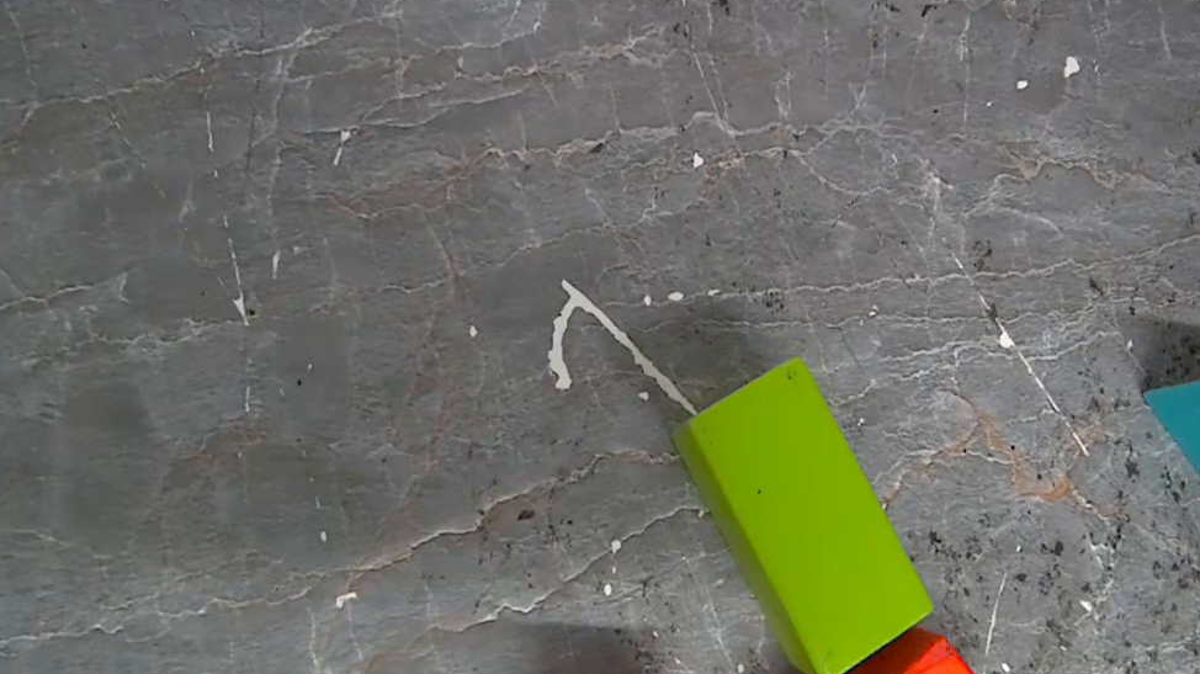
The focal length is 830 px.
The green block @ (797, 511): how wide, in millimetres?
33

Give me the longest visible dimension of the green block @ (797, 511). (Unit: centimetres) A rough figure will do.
6

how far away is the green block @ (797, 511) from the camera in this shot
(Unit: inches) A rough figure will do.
7

